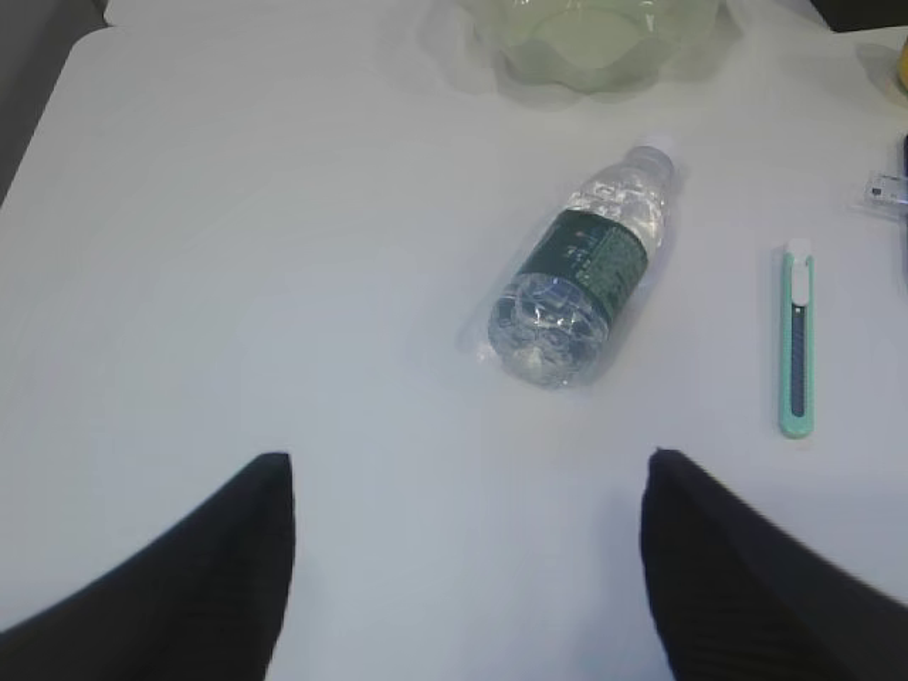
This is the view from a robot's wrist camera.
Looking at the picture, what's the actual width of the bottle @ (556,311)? 2.2 inches
